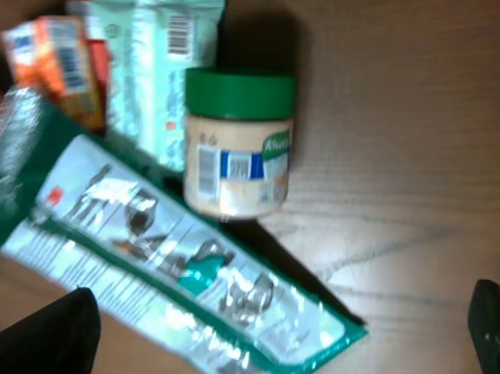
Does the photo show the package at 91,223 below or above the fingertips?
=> above
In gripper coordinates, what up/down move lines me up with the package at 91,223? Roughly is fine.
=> 3 inches down
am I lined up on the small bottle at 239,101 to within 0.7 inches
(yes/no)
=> no
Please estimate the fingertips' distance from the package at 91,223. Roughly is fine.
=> 8 inches
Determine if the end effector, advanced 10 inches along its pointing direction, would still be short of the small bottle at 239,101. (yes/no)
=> no
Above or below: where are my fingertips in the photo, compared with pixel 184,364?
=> above
